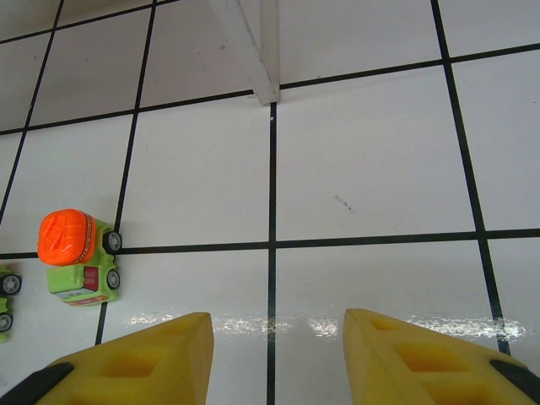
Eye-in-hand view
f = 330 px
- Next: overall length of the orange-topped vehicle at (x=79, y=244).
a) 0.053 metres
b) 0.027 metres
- a
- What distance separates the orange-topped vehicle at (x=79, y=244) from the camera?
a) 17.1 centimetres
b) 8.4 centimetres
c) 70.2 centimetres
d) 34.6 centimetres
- a
